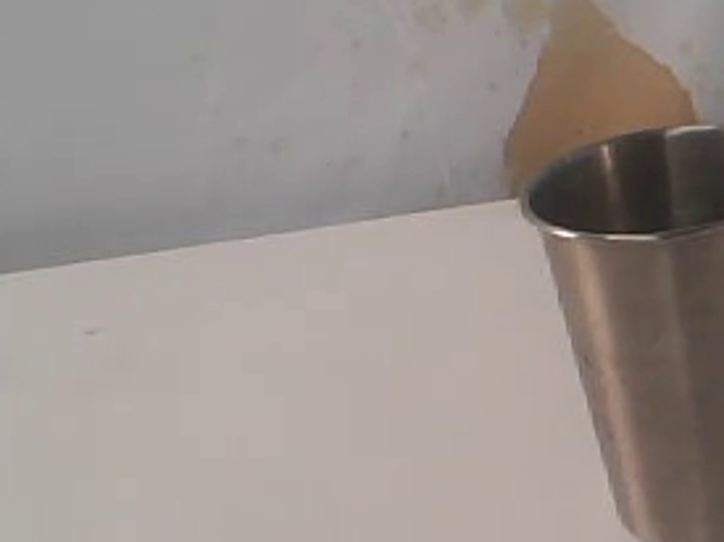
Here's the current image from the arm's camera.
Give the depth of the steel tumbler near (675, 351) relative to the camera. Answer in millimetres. ~384 millimeters
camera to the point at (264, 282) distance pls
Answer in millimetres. ~717 millimeters
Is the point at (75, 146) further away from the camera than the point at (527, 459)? yes
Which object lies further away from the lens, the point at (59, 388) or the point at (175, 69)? the point at (175, 69)
